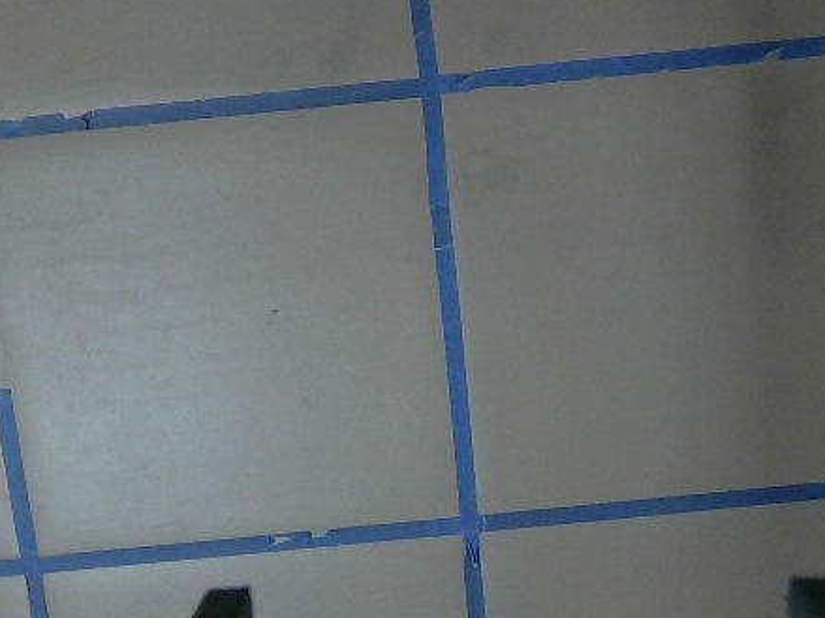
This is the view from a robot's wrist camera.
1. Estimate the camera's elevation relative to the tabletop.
46.2cm
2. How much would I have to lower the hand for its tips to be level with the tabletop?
31.3cm
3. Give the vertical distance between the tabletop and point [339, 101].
0.0cm
